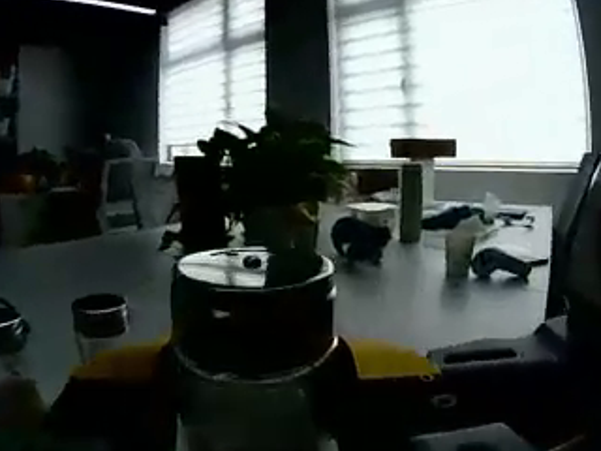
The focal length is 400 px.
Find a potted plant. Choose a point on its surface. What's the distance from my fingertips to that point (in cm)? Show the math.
Where the fingertips would meet: at (251, 320), depth: about 12.4 cm
Potted plant: at (280, 171), depth: about 93.2 cm
Ahead = object depth - fingertip depth = 93.2 - 12.4 = 80.8 cm
Right of the fingertips: about 5.4 cm
Down from the fingertips: about -4.3 cm
Total distance = sqrt(ahead^2 + right^2 + down^2) = sqrt(80.8^2 + 5.4^2 + (-4.3)^2) = 81.1 cm
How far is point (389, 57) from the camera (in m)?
2.39
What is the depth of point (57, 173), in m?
2.94
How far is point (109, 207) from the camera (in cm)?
233.7
